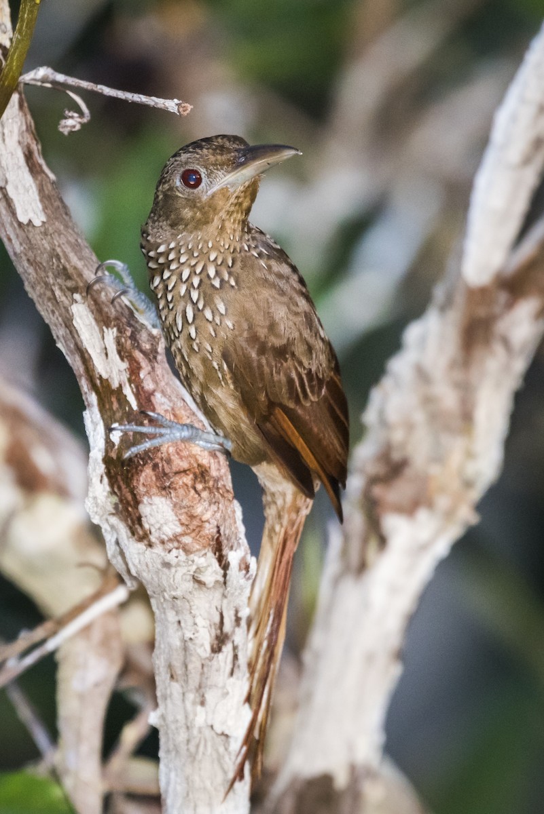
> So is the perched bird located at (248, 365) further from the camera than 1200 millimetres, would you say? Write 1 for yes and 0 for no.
0
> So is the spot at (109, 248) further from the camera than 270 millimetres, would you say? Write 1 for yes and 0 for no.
1
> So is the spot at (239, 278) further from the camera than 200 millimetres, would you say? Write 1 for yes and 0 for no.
1
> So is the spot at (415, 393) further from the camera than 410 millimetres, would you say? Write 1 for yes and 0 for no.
1
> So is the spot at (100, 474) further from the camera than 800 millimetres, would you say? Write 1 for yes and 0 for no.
0
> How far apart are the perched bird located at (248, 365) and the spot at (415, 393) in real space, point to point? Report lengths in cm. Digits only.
13.5
